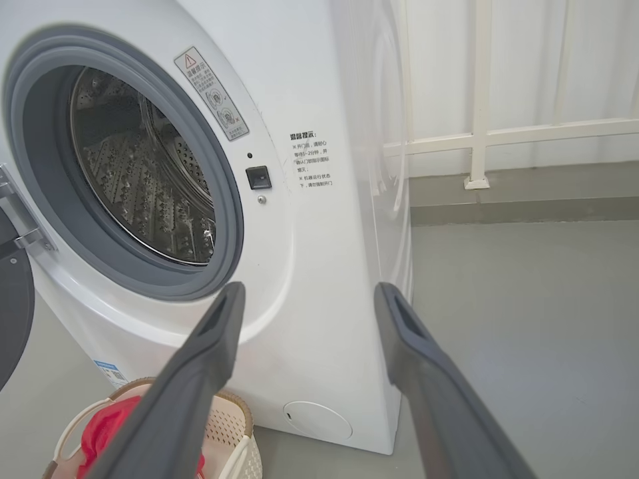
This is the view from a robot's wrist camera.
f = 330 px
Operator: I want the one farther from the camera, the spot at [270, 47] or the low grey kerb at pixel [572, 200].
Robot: the low grey kerb at pixel [572, 200]
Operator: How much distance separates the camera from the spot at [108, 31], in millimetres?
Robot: 263 mm
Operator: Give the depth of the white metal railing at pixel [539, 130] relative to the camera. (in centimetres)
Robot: 88.4 cm
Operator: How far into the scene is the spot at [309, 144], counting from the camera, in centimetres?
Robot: 24.7 cm
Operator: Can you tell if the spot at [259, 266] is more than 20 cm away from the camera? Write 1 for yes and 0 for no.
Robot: 1
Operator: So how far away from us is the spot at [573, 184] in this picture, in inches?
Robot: 36.3 in
